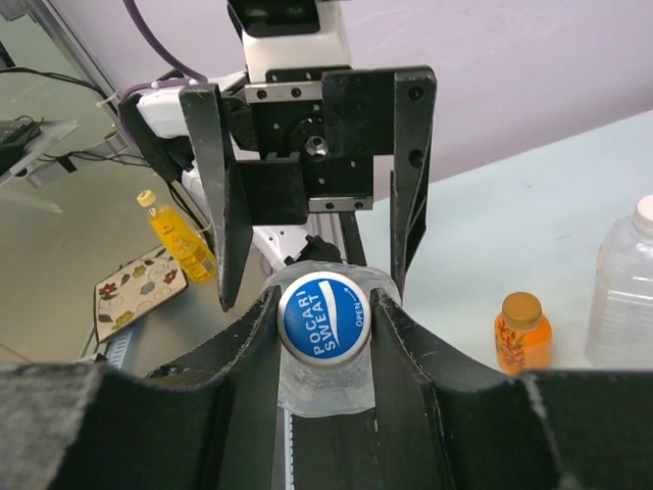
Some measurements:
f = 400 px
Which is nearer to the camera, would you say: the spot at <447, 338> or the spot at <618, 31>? The spot at <447, 338>
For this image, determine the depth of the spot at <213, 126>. Approximately 219 millimetres
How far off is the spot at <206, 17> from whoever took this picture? Approximately 642 millimetres
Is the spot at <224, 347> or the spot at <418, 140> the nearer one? The spot at <224, 347>
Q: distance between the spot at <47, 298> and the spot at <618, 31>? Approximately 1401 millimetres
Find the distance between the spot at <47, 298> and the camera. Approximately 1029 millimetres
